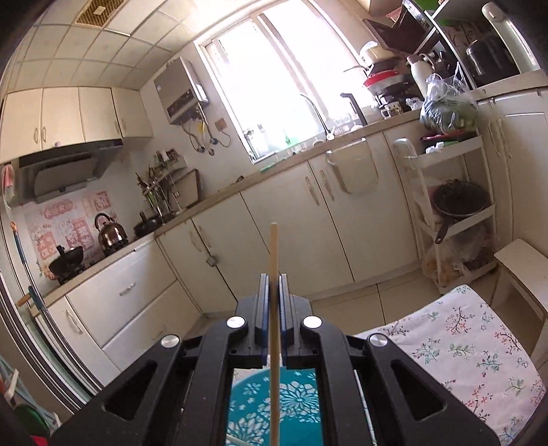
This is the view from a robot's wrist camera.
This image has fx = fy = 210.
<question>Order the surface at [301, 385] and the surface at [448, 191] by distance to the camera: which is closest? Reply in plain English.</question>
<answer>Looks like the surface at [301, 385].</answer>
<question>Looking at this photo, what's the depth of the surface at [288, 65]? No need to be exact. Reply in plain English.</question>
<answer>I'd estimate 1255 mm.</answer>
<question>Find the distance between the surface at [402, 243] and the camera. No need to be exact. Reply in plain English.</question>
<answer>About 888 mm.</answer>
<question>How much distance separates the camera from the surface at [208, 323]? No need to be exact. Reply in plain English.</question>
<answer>Roughly 1400 mm from the viewpoint.</answer>
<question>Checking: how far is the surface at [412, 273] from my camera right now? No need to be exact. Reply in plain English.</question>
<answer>Roughly 928 mm from the viewpoint.</answer>
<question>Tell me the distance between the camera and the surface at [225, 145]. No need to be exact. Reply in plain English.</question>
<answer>The surface at [225, 145] sits about 1507 mm away.</answer>
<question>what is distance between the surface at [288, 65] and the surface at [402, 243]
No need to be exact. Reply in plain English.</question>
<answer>Straight line: 1468 mm.</answer>
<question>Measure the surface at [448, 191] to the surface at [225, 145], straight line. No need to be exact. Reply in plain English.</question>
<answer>My estimate is 1485 mm.</answer>
